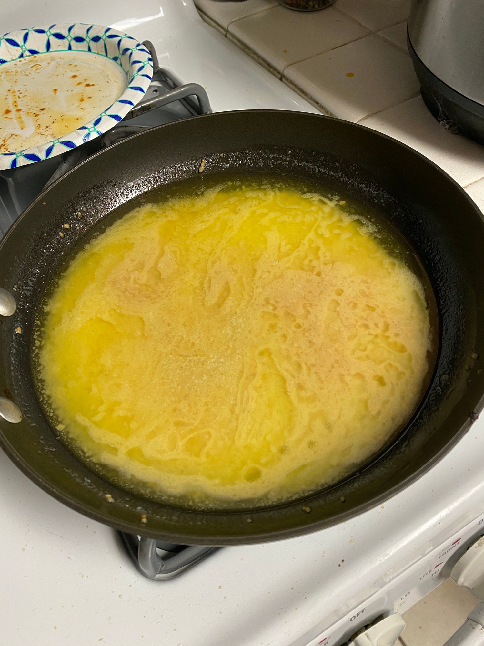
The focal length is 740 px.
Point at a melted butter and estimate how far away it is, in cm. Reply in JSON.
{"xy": [236, 346], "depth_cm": 44.6}
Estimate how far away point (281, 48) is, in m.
0.619
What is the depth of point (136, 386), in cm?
43.5
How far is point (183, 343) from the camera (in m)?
0.449
